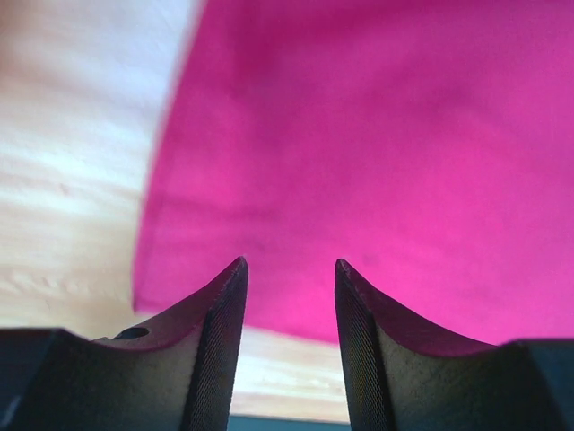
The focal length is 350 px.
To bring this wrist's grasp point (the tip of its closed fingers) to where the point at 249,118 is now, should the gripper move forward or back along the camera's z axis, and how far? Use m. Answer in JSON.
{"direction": "forward", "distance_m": 0.031}

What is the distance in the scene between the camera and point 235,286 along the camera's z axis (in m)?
0.114

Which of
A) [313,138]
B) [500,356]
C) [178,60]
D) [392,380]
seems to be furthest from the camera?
[313,138]

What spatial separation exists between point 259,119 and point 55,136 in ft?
0.342

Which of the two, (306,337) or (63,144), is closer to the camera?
(63,144)

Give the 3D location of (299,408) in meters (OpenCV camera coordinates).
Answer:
(0.007, 0.213, 0.389)

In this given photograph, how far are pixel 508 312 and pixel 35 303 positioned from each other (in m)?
0.386

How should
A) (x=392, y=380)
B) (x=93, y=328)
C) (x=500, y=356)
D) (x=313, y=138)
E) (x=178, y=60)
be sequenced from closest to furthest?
(x=500, y=356), (x=392, y=380), (x=178, y=60), (x=313, y=138), (x=93, y=328)

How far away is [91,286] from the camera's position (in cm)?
24.4

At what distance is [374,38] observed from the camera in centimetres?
16.0

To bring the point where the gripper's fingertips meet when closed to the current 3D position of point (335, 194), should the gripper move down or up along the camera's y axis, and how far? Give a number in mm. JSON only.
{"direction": "up", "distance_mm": 35}

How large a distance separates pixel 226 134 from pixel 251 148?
0.015 meters

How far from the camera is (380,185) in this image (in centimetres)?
21.4

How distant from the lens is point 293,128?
0.609ft

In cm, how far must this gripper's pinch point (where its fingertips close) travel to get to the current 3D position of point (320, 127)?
8.0

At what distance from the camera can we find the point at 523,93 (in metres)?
0.186

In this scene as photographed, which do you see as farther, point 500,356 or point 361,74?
point 361,74

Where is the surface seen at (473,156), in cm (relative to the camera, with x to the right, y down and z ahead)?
(10.8, -3.7, 20.7)

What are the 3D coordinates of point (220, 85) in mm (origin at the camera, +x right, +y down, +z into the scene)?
(-35, -64, 168)

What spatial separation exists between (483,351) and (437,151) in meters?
0.183

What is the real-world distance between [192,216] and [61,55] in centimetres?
10.3

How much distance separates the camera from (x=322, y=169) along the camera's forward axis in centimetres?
20.3

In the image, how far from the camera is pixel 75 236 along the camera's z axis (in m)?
0.216

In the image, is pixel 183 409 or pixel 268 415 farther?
pixel 268 415

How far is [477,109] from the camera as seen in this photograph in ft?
0.618

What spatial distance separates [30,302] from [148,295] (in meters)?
0.083

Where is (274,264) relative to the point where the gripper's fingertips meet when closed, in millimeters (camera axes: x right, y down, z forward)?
(-12, 12, 97)
